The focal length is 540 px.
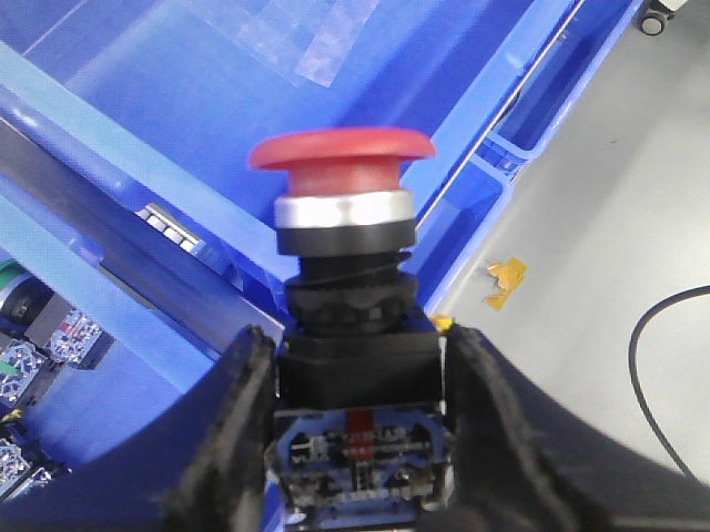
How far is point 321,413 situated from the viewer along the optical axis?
0.351 ft

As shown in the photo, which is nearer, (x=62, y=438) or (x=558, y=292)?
(x=62, y=438)

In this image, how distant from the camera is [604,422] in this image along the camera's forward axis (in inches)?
45.01

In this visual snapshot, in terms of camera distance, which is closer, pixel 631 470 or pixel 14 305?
pixel 631 470

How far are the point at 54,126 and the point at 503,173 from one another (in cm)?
71.5

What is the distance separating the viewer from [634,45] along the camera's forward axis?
1461mm

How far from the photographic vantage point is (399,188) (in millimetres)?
111

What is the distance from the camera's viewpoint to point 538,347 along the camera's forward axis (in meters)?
1.19

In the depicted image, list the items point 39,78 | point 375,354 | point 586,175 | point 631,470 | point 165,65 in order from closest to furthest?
point 631,470, point 375,354, point 39,78, point 165,65, point 586,175

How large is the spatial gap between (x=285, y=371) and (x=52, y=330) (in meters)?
0.27

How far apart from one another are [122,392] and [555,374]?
102.3 centimetres

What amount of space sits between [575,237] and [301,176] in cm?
127.4

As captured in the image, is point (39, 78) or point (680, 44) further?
point (680, 44)

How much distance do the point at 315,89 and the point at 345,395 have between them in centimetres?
35.8

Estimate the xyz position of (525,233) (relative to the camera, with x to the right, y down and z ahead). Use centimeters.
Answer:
(39.7, -1.9, 127.7)

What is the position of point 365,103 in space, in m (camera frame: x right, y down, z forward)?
(0.008, -0.110, 0.434)

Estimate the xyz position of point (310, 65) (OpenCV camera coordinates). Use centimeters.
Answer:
(-3.7, -14.0, 43.5)

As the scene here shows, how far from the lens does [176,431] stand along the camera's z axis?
2.97 inches

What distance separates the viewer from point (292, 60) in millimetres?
434

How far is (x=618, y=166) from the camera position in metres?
1.33

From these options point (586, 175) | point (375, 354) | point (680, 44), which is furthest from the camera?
point (680, 44)

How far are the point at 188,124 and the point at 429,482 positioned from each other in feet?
1.15

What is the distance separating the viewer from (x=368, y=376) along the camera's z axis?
0.11m
